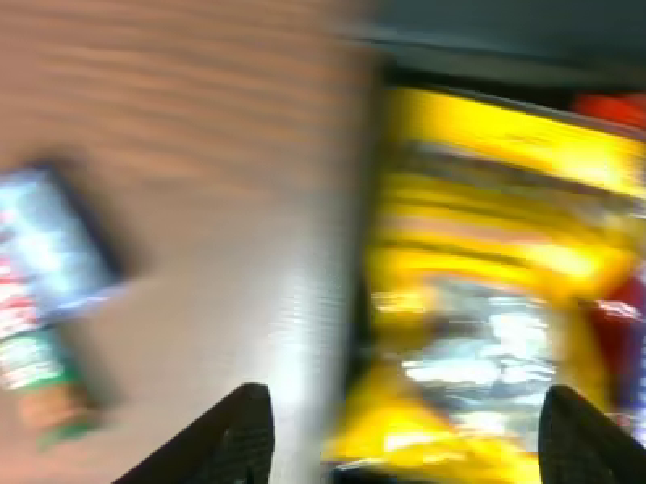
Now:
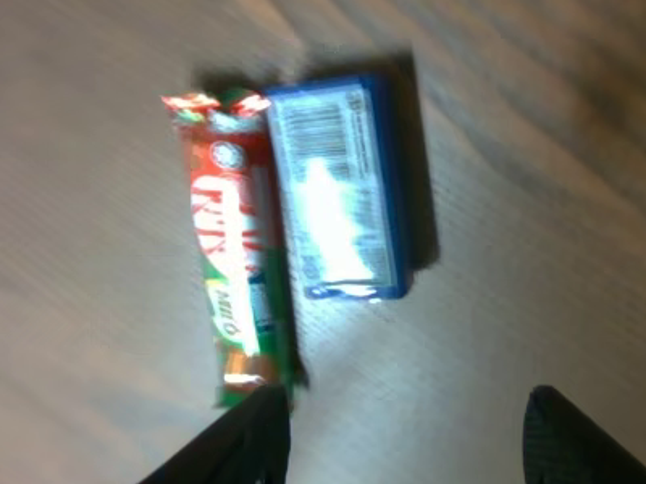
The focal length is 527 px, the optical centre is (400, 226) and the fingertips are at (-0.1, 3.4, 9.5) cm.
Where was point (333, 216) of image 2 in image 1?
[45, 255]
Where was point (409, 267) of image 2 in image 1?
[119, 273]
